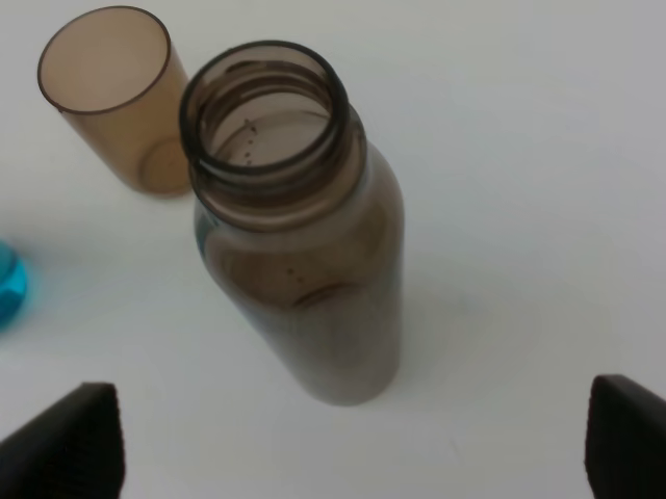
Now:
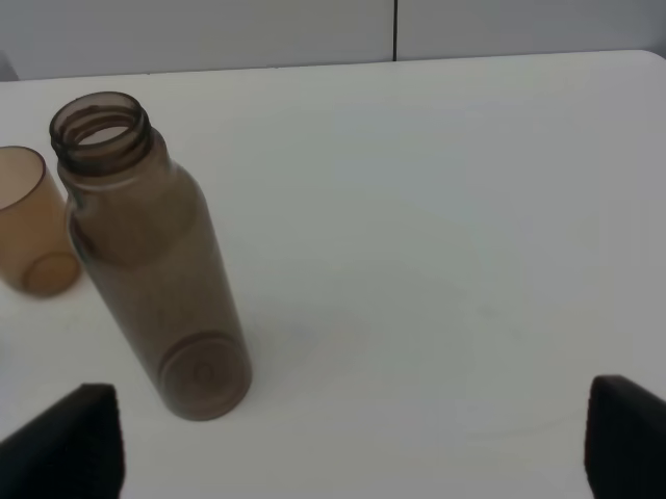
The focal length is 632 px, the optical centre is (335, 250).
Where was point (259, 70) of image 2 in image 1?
out of view
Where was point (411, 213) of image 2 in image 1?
[644, 186]
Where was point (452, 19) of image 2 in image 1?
out of view
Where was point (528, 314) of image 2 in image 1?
out of view
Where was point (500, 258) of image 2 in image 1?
out of view
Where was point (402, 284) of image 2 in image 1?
[613, 292]
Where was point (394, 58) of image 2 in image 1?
out of view
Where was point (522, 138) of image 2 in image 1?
out of view
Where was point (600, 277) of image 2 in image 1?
out of view
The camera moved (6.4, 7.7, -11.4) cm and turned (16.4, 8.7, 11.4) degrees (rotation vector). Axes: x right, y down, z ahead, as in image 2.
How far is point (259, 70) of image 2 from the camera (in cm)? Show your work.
Same point in image 1: out of view, so can't triangulate
Depth ≈ 68.2 cm
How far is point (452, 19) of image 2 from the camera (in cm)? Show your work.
Same point in image 1: out of view, so can't triangulate
Depth ≈ 65.7 cm
